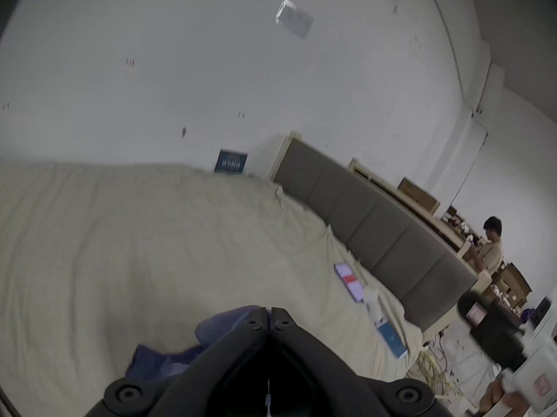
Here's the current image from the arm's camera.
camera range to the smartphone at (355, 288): 65.4 centimetres
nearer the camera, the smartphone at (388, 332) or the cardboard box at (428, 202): the smartphone
